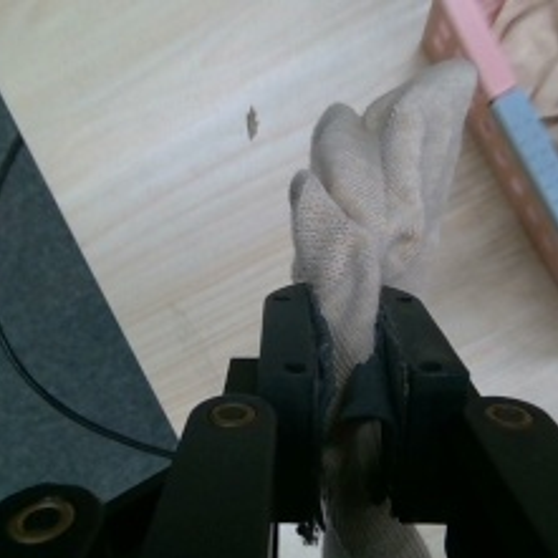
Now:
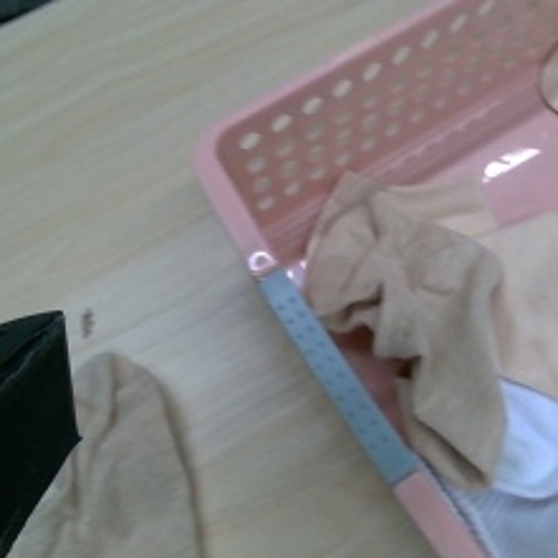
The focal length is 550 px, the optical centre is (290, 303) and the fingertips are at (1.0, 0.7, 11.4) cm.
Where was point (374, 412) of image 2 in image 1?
out of view
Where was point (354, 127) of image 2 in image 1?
out of view
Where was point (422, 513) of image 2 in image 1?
out of view
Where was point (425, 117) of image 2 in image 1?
out of view
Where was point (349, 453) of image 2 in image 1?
[504, 257]
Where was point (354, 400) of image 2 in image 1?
out of view
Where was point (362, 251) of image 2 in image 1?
[545, 60]
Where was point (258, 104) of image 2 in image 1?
out of view
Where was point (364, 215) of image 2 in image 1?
[551, 19]
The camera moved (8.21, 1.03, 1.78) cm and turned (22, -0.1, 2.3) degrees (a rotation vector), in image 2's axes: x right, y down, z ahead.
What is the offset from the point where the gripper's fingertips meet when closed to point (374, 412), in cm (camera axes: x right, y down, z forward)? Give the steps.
In image 1: out of view, so can't triangulate
Depth ≈ 16.9 cm
Right of the camera = (x - centre x) × depth / focal length = (374 - 290) × 16.9 / 550 = 2.6 cm
Down from the camera = (y - centre y) × depth / focal length = (412 - 303) × 16.9 / 550 = 3.3 cm
Offset = (right, down, depth) - fingertips = (2.6, 3.3, 16.9) - (1.0, 0.7, 11.4) = (1.6, 2.6, 5.5) cm
If I closed now, would that point be between the fingertips? no
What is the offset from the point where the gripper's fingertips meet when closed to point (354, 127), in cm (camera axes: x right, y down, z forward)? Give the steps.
In image 1: out of view, so can't triangulate
Depth ≈ 25.6 cm
Right of the camera = (x - centre x) × depth / focal length = (354 - 290) × 25.6 / 550 = 3.0 cm
Down from the camera = (y - centre y) × depth / focal length = (127 - 303) × 25.6 / 550 = -8.2 cm
Offset = (right, down, depth) - fingertips = (3.0, -8.2, 25.6) - (1.0, 0.7, 11.4) = (2.0, -8.9, 14.2) cm
If I closed now, would that point be between the fingertips? no
